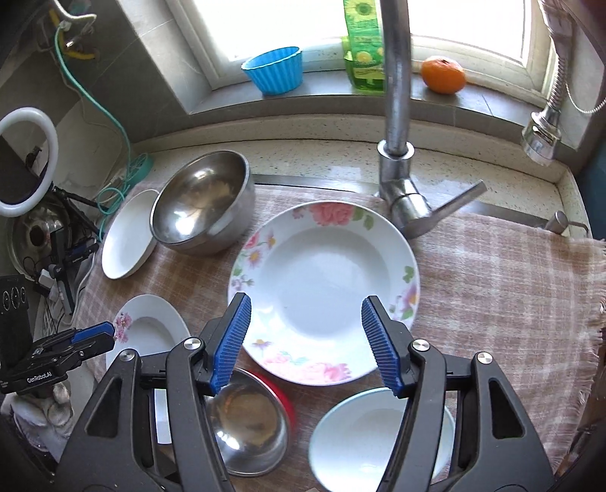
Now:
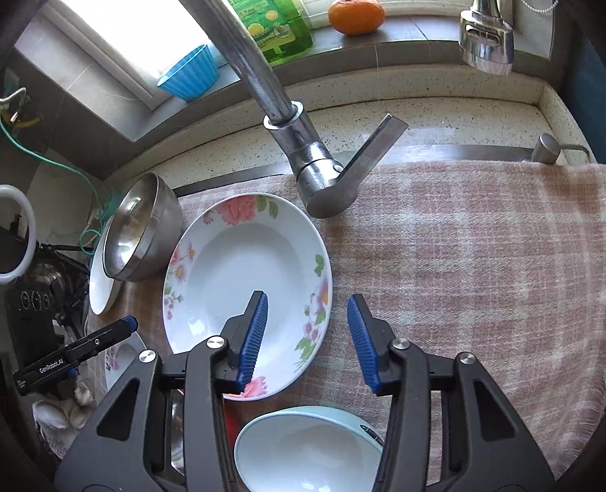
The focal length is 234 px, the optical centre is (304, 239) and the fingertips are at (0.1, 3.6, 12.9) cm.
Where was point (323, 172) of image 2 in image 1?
[416, 204]
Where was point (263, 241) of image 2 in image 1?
[350, 246]
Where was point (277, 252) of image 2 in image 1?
[363, 258]
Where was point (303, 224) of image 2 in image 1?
[397, 240]
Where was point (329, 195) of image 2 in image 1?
[420, 223]
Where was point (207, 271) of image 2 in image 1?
[284, 261]
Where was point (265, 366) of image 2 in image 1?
[345, 355]
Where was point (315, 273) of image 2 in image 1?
[403, 280]
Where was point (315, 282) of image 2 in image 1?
[403, 287]
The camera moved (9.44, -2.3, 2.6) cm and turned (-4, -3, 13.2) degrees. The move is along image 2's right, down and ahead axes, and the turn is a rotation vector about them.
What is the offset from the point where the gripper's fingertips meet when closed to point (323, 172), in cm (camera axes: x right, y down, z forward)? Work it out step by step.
In image 1: (416, 204)
Lens distortion: too large to triangulate
Depth: about 16.7 cm
Right of the camera: about 1.4 cm
Down from the camera: about -5.0 cm
Offset = (right, down, depth) - fingertips = (1.4, -5.0, 16.7) - (0.1, 3.6, 12.9) = (1.3, -8.6, 3.8) cm
Would the fingertips close on that exact spot? no
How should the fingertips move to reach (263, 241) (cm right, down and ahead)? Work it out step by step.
In image 1: (350, 246)
Lens distortion: small
With the camera's turn undone = (350, 246) rotated by (4, 3, -13.2) degrees = (361, 218)
Shift in x = 361 - 263 = 98 px
Pixels from centre = 361 - 304 = 57 px
Depth = (focal length * move right - pixels from centre * move ahead) / shift = (234 * 9.44 - 57 * 2.6) / 98 = (2208.96 - 148.2) / 98 = 2060.76 / 98 = 21.0 cm
Right of the camera = (x - centre x) * depth / focal length = (263 - 304) * 21.0 / 234 = -3.7 cm
Down from the camera = (y - centre y) * depth / focal length = (241 - 239) * 21.0 / 234 = 0.2 cm
Offset = (right, down, depth) - fingertips = (-3.7, 0.2, 21.0) - (0.1, 3.6, 12.9) = (-3.8, -3.4, 8.1) cm
Would the fingertips close on that exact spot? no
